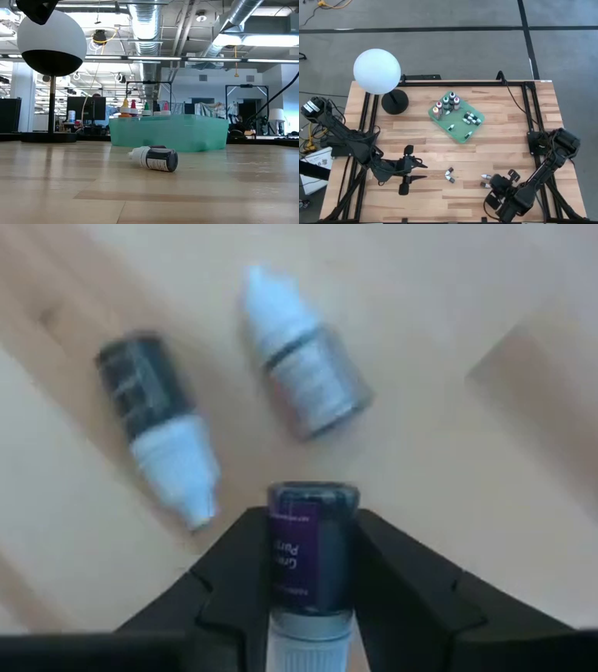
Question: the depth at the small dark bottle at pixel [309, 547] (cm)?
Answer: 9.0

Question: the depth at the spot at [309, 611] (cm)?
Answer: 9.2

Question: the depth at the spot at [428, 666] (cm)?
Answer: 6.7

